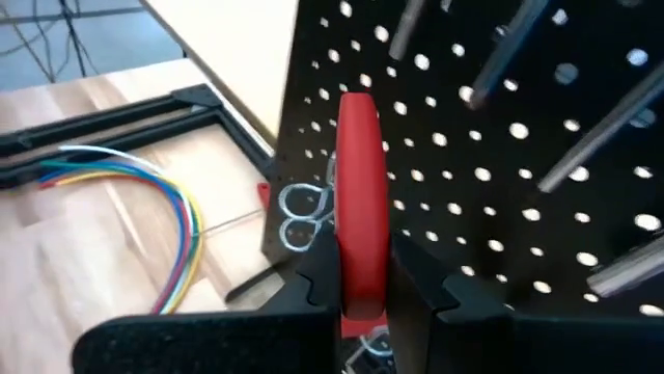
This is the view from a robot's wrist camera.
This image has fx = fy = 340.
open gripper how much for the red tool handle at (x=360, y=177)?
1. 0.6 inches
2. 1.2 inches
1

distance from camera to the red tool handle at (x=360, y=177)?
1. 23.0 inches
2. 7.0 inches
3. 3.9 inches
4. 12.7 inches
3

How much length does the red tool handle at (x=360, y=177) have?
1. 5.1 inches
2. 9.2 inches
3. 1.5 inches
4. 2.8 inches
4

